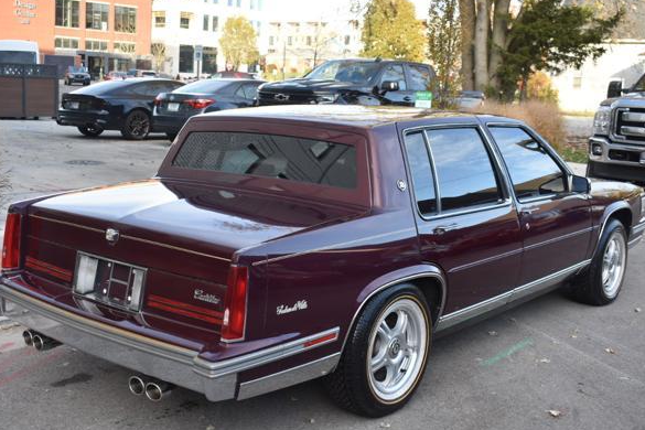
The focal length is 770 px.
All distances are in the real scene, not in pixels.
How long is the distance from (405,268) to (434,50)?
13.2 meters

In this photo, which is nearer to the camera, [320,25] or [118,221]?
[118,221]

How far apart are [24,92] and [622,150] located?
54.7 ft

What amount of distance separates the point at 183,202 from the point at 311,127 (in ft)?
2.96

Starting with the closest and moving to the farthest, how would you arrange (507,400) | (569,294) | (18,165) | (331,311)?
(331,311) → (507,400) → (569,294) → (18,165)

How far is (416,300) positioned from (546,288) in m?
1.94

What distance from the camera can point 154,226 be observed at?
3793mm

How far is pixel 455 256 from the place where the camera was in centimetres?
467

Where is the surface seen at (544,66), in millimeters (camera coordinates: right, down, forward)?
(7255, -4855, 25255)

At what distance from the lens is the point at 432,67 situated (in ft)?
55.0

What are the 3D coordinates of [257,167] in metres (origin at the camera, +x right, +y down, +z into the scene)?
(-0.40, -0.30, 4.73)

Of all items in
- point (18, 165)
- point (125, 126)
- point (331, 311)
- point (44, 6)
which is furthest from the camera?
point (44, 6)

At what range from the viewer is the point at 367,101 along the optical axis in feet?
46.4

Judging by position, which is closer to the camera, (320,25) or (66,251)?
(66,251)

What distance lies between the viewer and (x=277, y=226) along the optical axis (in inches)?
152

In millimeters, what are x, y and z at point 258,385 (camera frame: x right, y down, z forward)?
(-295, 787, 3537)

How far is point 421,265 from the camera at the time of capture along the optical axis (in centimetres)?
437

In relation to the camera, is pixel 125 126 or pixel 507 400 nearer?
pixel 507 400

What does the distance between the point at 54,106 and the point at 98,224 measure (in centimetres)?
2012

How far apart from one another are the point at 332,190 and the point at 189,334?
1.26 meters

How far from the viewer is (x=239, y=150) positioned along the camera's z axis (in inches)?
192

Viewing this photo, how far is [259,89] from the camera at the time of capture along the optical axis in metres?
14.8

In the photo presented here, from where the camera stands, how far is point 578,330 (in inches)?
241
